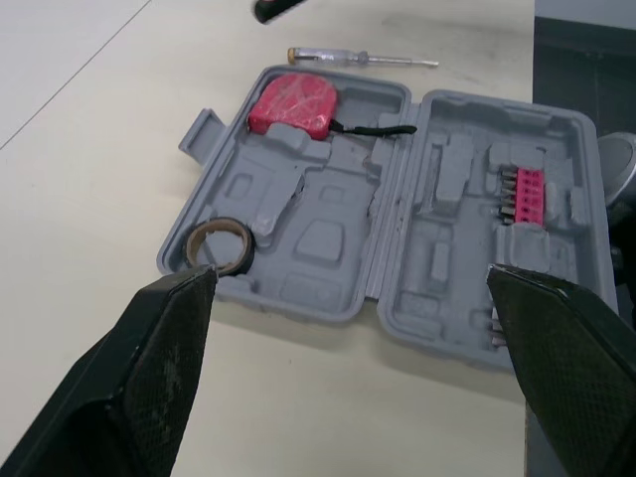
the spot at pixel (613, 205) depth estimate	32.6 cm
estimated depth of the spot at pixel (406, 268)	22.7 cm
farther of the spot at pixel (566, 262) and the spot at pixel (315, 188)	The spot at pixel (315, 188)
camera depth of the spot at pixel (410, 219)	23.6 cm
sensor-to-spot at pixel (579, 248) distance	22.8 cm
